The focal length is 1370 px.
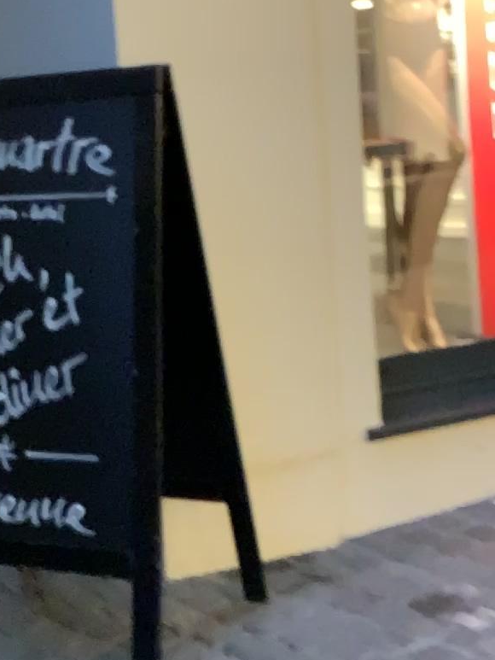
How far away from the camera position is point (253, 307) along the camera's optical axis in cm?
333

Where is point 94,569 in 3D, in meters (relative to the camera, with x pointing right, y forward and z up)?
(-0.30, 2.68, -0.47)

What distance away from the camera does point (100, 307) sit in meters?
2.62

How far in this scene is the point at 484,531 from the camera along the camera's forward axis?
11.6 feet

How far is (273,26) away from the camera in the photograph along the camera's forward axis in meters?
3.28

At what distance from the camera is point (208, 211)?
3227mm

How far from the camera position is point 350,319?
3490 millimetres

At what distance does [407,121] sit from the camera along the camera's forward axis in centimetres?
419

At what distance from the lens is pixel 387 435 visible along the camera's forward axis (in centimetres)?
361

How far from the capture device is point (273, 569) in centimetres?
335
